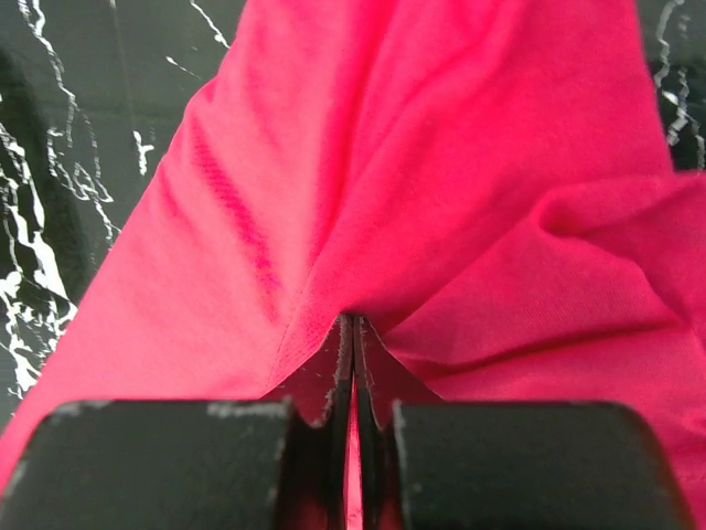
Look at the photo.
sensor-to-spot at pixel x=89, y=225 distance	183 mm
which nearer the spot at pixel x=286, y=59 vs the spot at pixel x=23, y=62	The spot at pixel x=286, y=59
range to the spot at pixel x=651, y=233	113 mm
true distance the spot at pixel x=444, y=317 to the spot at pixel x=286, y=59	92 mm
the spot at pixel x=570, y=209 camera distance	116 mm
distance from camera to the spot at pixel x=444, y=317	129 mm
sensor-to-spot at pixel x=303, y=98 distance	132 mm
